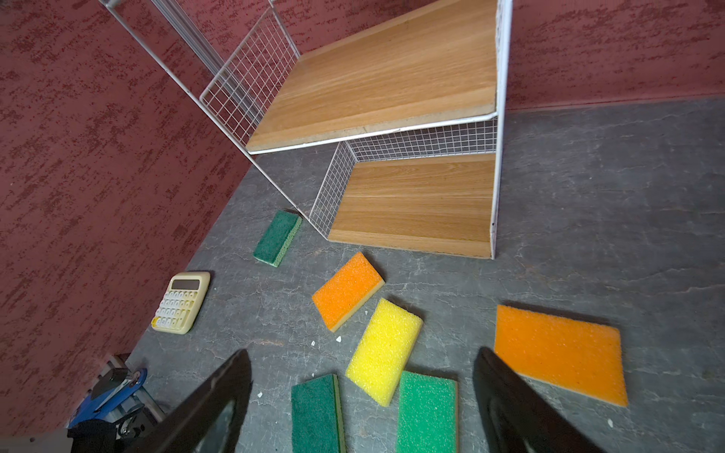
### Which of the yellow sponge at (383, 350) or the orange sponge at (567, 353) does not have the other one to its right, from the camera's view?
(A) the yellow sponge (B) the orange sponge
B

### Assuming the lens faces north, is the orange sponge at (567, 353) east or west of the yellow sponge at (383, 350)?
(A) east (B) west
A

